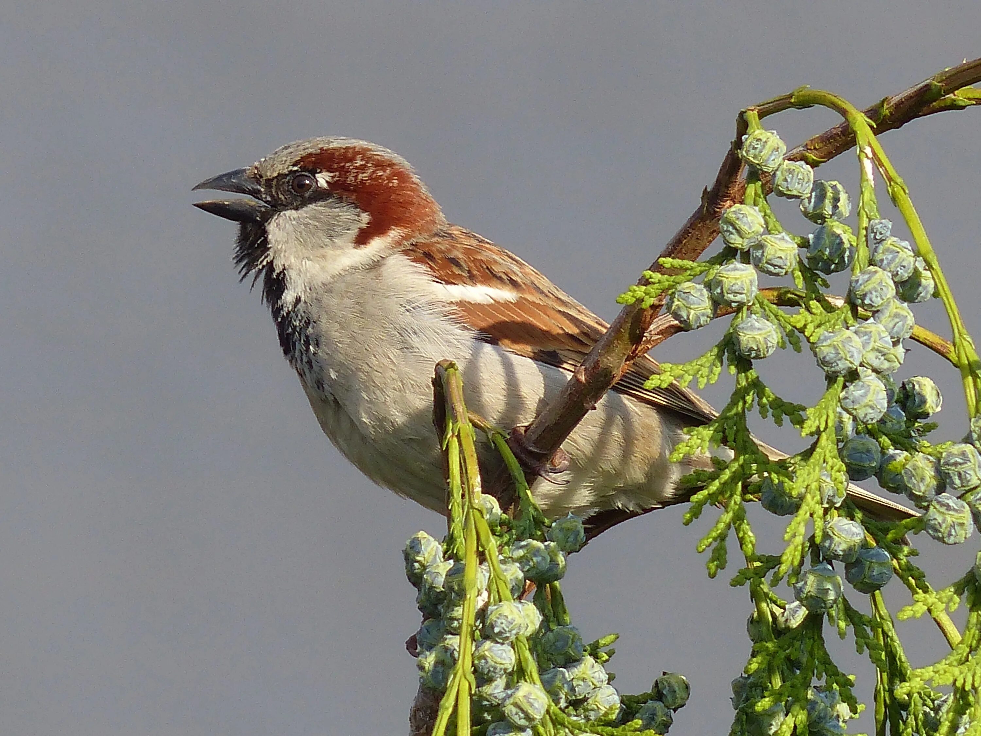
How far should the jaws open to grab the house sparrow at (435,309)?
approx. 4.8 cm

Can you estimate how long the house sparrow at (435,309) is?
approx. 14.2 cm

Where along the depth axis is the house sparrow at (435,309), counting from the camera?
approx. 32.5 cm

